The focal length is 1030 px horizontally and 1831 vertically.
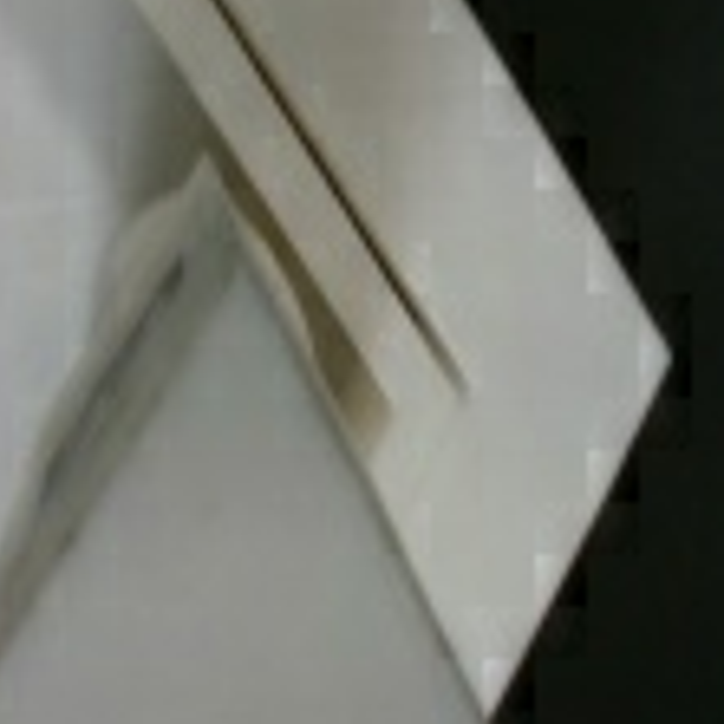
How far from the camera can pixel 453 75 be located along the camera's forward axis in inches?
5.33

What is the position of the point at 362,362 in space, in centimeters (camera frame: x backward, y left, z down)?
(-13.9, 0.0, 0.0)

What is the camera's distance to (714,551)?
0.596ft

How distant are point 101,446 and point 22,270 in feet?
0.26

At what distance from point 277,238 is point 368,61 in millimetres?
20

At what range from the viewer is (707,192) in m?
0.17

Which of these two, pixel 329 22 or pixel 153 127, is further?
pixel 153 127

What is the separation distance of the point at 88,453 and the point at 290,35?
0.06 meters

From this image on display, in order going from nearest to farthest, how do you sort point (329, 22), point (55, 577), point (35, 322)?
point (55, 577), point (329, 22), point (35, 322)

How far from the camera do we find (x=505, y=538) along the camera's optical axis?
0.14 m

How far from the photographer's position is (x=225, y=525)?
69 millimetres

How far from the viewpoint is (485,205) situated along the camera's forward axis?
13.8 centimetres

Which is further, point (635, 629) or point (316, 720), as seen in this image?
point (635, 629)

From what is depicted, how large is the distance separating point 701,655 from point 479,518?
59 mm

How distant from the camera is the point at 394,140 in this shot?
135 mm

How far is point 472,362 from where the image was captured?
0.14 meters

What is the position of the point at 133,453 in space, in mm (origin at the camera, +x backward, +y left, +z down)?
(-68, 15, 3)

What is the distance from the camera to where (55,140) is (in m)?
0.15

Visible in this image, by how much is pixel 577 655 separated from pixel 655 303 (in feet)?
0.12

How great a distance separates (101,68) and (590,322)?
7.3 cm

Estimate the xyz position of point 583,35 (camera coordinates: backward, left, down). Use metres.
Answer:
(-0.168, -0.035, -0.029)

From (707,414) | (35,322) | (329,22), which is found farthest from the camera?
(707,414)
